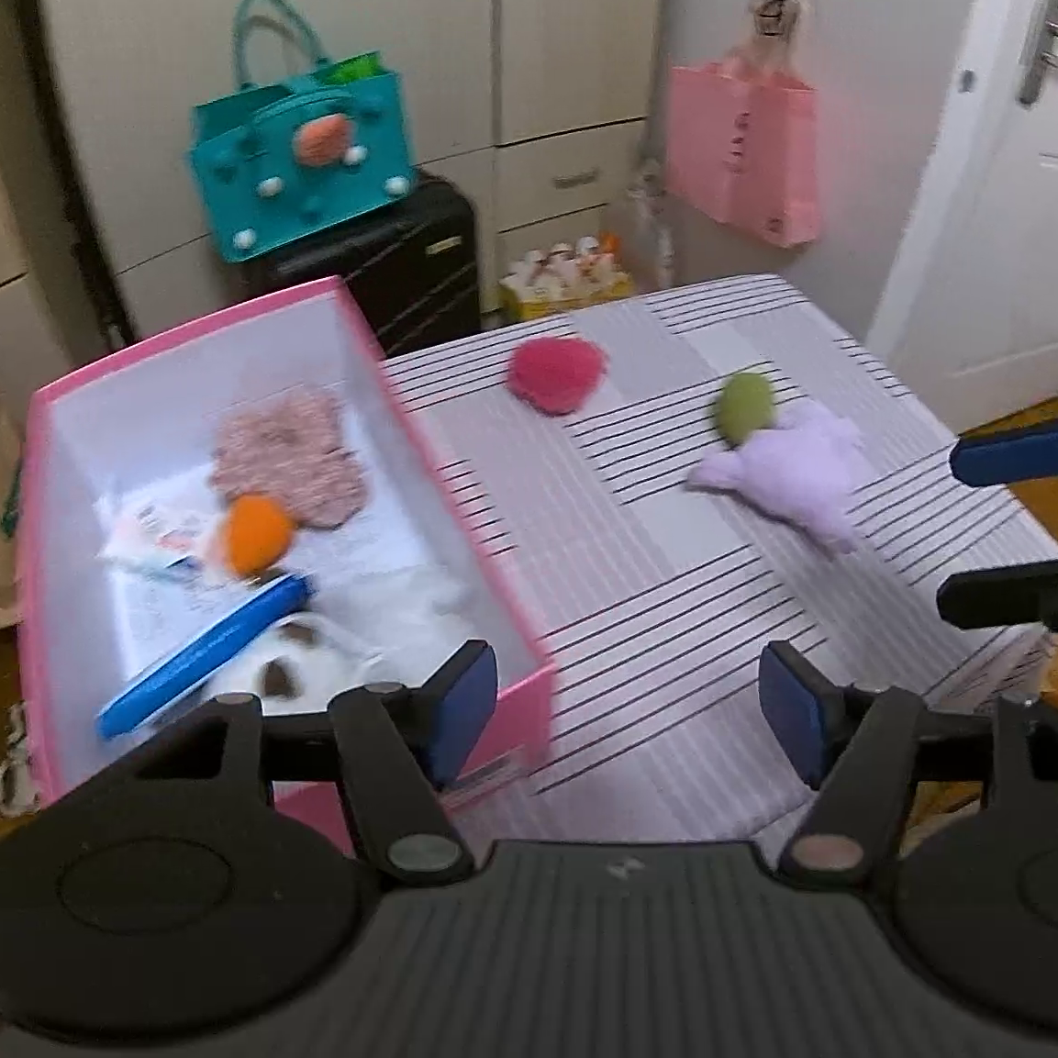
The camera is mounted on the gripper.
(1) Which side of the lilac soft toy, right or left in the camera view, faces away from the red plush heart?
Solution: right
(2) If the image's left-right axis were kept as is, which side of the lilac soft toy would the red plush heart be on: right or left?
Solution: left
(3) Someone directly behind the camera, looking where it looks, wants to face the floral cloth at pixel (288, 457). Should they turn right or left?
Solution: left
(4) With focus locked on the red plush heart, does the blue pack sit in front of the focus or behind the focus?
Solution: in front of the focus
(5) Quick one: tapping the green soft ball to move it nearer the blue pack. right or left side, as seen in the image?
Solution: right
